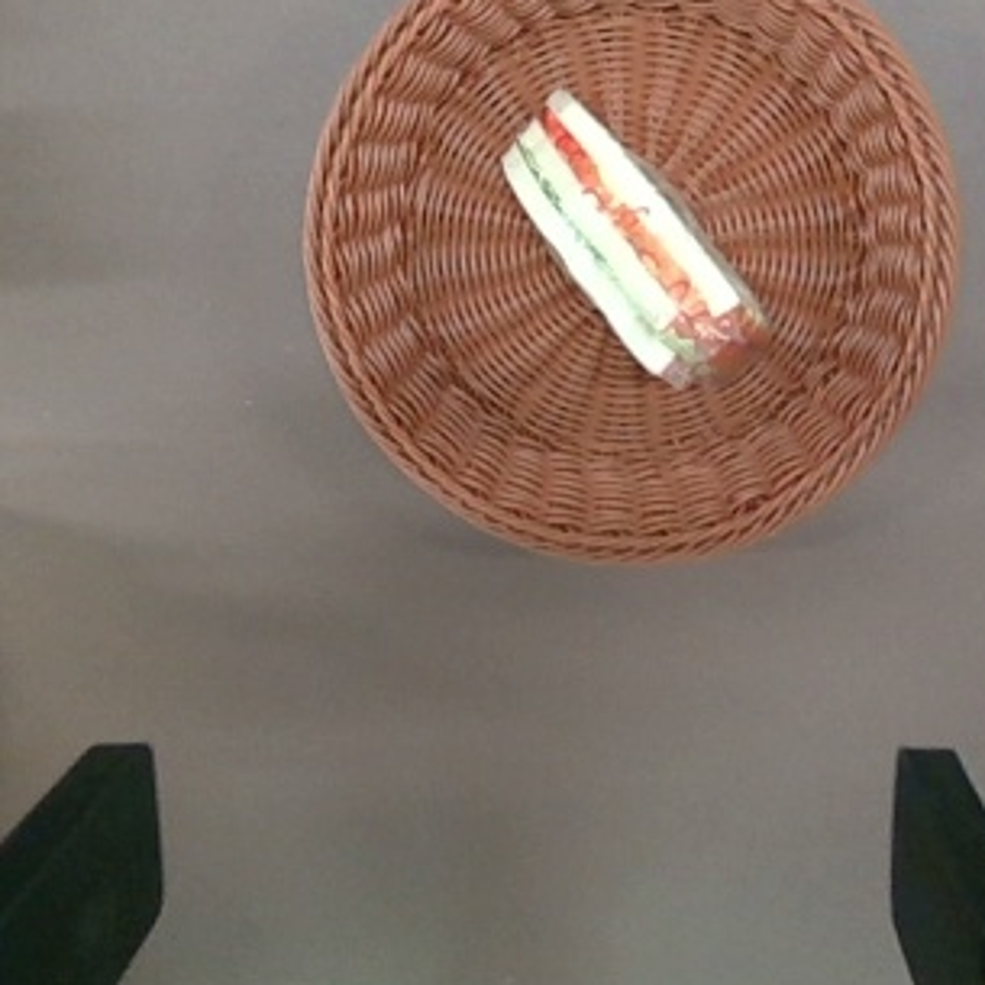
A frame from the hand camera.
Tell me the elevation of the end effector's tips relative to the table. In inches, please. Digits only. 18.3
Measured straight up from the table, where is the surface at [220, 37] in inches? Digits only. 0.0
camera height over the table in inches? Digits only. 24.2
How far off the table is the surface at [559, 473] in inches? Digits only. 1.0
